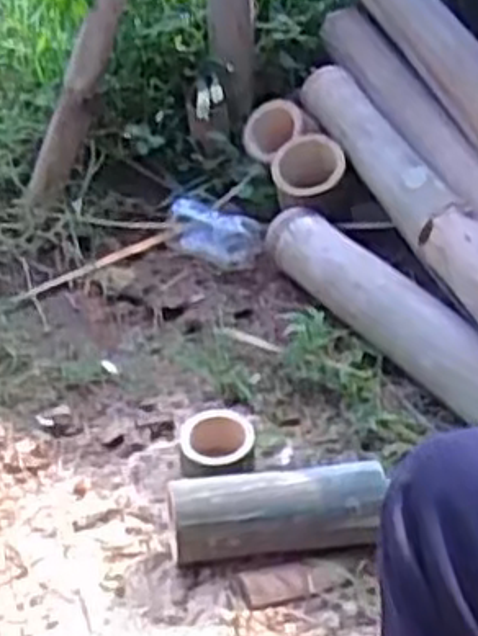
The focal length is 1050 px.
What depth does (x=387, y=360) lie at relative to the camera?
992 millimetres

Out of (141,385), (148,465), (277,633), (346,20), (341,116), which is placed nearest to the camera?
(277,633)

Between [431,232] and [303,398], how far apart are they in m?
0.197

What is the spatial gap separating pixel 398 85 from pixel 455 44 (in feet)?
0.296

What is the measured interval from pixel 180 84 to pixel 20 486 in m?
0.590

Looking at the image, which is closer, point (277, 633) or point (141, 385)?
point (277, 633)

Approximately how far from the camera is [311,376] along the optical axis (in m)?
0.978

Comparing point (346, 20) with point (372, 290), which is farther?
point (346, 20)

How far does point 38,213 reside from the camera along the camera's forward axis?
1.147m

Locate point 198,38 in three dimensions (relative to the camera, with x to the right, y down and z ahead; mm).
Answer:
(-49, -343, 1271)

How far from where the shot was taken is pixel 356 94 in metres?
1.188

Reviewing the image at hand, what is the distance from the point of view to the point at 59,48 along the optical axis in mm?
1222

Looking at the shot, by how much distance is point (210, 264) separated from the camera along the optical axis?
1.140m

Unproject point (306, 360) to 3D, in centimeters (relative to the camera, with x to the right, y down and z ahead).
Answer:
(6.3, 3.9, 98.5)

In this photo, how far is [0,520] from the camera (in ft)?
2.826

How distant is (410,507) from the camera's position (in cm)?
51.3

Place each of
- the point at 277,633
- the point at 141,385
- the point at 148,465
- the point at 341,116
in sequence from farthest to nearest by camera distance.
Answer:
1. the point at 341,116
2. the point at 141,385
3. the point at 148,465
4. the point at 277,633

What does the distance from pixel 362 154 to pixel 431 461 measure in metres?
0.634

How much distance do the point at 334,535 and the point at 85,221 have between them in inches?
20.21

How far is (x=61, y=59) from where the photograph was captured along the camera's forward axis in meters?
1.223

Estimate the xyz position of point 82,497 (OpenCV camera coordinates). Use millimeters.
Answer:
(-129, 148, 875)

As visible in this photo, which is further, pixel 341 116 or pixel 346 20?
pixel 346 20

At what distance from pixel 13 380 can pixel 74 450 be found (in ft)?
0.371
